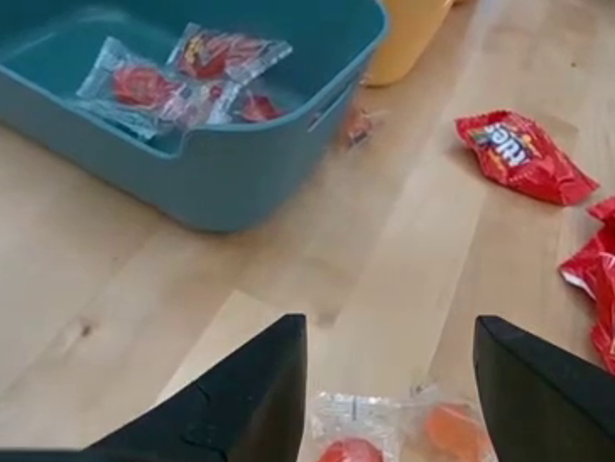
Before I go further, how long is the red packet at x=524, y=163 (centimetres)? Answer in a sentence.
It comes to about 7.9 centimetres.
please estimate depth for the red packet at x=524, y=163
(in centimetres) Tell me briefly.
About 33.2 centimetres.
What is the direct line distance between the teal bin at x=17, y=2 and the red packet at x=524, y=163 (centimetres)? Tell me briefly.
Looks like 30.3 centimetres.
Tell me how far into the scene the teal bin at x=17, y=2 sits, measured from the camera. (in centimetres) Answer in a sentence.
It's 29.8 centimetres away.
